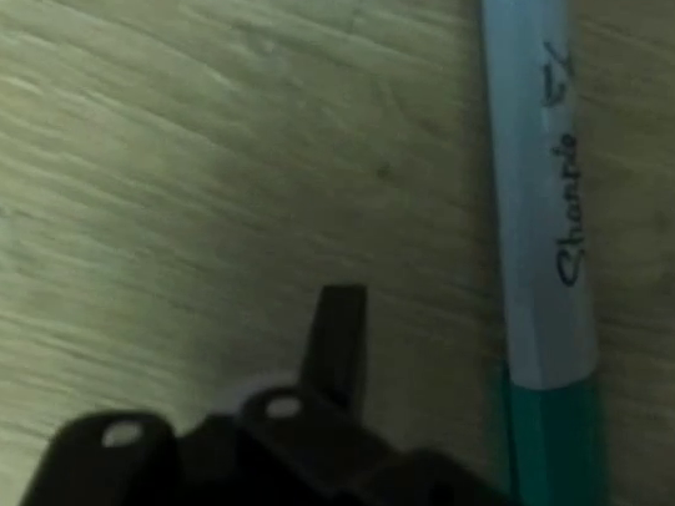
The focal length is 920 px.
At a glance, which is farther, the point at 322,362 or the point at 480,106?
the point at 480,106

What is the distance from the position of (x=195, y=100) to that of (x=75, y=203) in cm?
3.2

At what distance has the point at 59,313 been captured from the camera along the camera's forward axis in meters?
0.20

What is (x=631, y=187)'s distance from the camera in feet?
0.59

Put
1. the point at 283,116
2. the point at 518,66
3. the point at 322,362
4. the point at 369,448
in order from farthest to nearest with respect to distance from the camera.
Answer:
the point at 283,116 → the point at 518,66 → the point at 322,362 → the point at 369,448

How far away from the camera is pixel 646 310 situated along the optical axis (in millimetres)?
187

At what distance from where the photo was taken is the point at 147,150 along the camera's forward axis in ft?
0.60

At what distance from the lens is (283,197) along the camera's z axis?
18.5 centimetres

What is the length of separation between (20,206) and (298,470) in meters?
0.11

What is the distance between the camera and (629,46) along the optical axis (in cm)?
17.2

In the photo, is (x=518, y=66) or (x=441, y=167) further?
(x=441, y=167)

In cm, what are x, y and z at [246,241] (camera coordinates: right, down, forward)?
(-1.8, -0.2, 18.8)

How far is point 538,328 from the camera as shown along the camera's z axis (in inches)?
6.73

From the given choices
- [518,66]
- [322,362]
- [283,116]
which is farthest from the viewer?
[283,116]

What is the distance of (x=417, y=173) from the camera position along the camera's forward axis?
7.16 inches

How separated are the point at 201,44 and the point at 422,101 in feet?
0.14

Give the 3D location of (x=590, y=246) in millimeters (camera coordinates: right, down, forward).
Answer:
(52, -1, 184)

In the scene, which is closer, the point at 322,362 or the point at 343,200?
the point at 322,362

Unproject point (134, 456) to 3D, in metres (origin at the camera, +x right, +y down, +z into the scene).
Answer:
(-0.023, 0.023, 0.106)

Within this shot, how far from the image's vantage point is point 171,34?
0.18m

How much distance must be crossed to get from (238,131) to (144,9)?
0.03 m

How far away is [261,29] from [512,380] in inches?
3.30

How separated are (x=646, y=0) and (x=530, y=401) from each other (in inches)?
3.16
